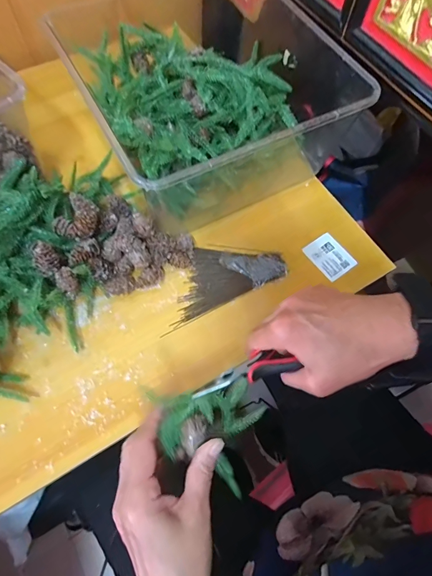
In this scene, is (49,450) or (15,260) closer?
(49,450)

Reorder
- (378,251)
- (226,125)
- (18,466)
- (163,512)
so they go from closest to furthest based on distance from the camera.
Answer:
(163,512) < (18,466) < (226,125) < (378,251)

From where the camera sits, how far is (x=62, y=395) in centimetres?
37.2

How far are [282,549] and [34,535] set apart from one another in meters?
0.602

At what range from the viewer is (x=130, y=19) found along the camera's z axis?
0.603 metres

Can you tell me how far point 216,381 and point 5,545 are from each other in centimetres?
72.8

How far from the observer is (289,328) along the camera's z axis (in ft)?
0.898

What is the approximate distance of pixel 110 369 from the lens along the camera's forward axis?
388mm

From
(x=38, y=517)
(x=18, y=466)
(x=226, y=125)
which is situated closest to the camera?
(x=18, y=466)

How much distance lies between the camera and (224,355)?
1.300ft

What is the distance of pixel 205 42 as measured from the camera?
0.659 m

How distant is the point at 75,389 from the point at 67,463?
2.83 inches

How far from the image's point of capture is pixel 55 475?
1.129 ft

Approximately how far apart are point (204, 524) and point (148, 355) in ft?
0.598

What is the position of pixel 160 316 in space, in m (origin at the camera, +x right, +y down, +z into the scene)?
(-0.067, 0.034, 0.417)

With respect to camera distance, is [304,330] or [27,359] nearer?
[304,330]

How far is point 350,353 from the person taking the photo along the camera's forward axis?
25.5 centimetres

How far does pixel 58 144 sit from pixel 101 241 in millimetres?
206

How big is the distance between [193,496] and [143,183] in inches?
10.45

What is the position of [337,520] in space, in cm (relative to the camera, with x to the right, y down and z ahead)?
(11.9, 22.7, 34.2)

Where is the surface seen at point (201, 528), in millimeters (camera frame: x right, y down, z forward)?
(-10, 178, 258)

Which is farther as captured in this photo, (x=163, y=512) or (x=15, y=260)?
(x=15, y=260)

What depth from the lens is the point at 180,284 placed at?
43.4 cm
